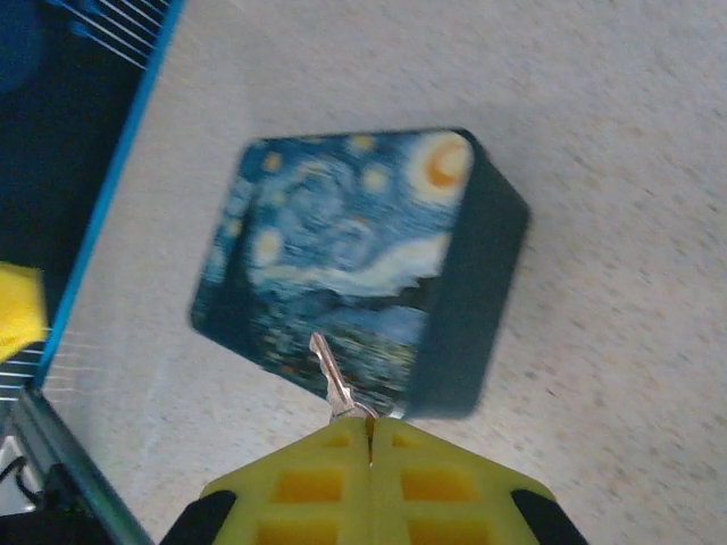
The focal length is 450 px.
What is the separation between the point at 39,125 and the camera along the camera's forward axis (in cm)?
61.9

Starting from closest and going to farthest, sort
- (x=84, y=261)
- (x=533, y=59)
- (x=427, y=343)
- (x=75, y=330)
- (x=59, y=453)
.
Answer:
(x=427, y=343), (x=533, y=59), (x=59, y=453), (x=75, y=330), (x=84, y=261)

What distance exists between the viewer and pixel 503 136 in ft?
0.857

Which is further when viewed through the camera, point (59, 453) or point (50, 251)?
point (50, 251)

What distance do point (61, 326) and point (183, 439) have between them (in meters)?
0.394

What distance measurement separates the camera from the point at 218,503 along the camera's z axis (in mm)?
61

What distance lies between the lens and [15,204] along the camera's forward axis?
61.7 centimetres

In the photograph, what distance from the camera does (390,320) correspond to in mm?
185

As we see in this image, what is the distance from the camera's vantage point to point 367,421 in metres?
0.088

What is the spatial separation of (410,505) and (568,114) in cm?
24.0

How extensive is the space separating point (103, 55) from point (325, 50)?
0.462 metres

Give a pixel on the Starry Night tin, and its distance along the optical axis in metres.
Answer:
[341, 250], 0.213 metres

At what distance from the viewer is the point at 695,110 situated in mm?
202

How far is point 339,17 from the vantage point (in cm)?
39.5

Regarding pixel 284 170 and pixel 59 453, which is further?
pixel 59 453

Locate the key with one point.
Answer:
[327, 369]

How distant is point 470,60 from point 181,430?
14.57 inches

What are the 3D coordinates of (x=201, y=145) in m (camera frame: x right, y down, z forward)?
(-0.183, -0.147, 0.497)

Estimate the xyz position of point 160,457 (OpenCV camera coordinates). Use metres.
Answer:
(-0.182, 0.160, 0.392)
